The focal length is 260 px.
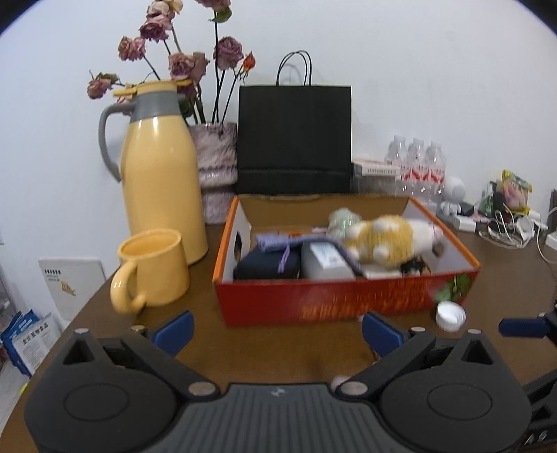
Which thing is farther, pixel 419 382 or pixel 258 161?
pixel 258 161

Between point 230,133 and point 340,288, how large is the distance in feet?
1.449

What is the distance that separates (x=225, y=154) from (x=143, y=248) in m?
0.297

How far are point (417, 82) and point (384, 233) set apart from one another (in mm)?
597

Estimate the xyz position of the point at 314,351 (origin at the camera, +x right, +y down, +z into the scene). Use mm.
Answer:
(37, 104, 257)

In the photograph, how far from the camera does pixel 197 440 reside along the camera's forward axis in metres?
0.040

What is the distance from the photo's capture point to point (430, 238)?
0.302m

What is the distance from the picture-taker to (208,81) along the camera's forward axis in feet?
1.669

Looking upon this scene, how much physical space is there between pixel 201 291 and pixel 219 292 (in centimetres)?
11.6

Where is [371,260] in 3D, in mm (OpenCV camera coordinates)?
(117, 10, 314)

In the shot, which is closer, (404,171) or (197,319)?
(197,319)

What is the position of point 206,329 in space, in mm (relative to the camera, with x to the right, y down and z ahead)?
(-85, 91, 288)

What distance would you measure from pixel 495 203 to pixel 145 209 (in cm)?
97.5

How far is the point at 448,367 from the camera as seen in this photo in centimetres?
6.0

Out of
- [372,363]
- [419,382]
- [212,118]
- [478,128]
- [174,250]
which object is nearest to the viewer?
[419,382]

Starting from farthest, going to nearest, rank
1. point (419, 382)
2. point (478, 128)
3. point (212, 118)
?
point (478, 128), point (212, 118), point (419, 382)

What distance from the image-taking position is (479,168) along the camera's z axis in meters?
0.641

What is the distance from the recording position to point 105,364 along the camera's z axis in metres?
0.061

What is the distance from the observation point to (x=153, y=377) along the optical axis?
0.196 feet

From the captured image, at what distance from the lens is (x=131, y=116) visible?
32.8cm

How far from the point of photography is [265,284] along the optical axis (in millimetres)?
251

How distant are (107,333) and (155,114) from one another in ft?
1.060
